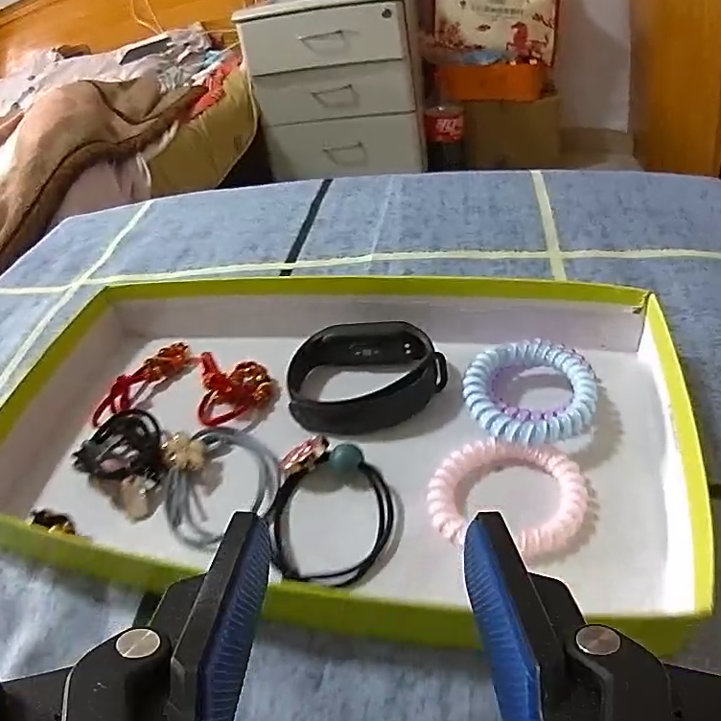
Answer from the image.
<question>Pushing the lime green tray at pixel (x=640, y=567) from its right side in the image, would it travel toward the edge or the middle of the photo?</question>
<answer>the middle</answer>
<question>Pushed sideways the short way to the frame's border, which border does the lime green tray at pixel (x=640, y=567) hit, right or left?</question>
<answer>right</answer>
